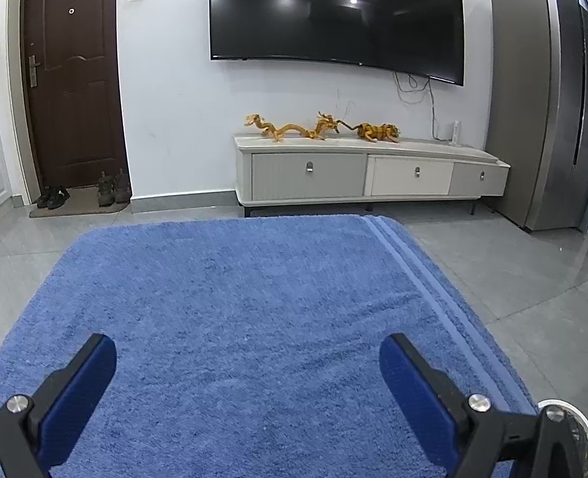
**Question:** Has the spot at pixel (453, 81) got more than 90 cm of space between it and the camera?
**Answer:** yes

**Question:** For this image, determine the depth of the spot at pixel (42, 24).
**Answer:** 131.8 cm

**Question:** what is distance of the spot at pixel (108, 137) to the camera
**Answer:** 188.2 cm

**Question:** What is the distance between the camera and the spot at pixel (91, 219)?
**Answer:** 154.7 cm

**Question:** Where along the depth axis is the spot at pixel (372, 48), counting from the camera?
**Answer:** 144.9 cm

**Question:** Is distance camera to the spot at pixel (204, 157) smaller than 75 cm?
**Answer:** no

